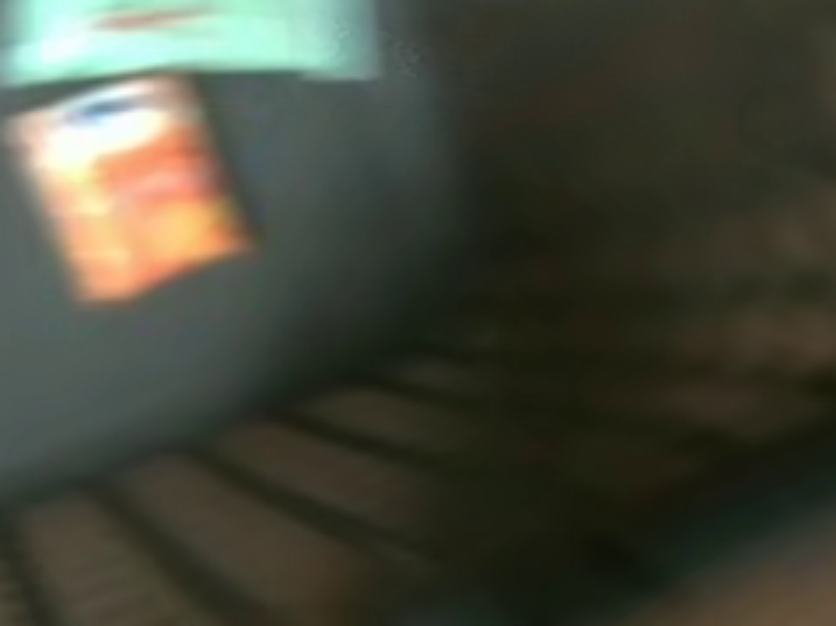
Q: Can you see whether the small red packet located at [113, 148] or the basket is farther from the camera?
A: small red packet
Q: To grasp the small red packet located at [113, 148], what opening width is needed? I need it in centimeters.
A: 6.7
Q: Distance between the basket located at [729, 36] and the small red packet located at [113, 148] please
I need it in centimeters.
A: 22.1
